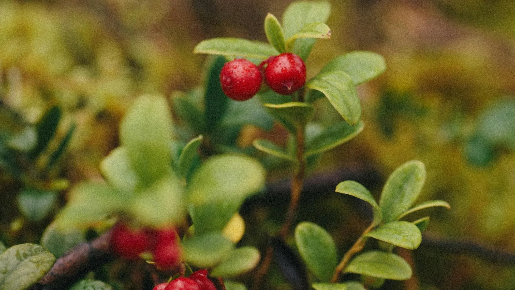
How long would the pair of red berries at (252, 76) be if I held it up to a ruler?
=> 0.6 inches
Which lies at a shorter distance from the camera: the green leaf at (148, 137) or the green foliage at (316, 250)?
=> the green leaf
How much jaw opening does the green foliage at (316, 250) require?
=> 0.3 inches
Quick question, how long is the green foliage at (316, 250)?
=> 0.5 inches
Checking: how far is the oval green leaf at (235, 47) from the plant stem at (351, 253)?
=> 1.8 inches
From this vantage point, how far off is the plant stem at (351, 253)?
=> 4.0 inches
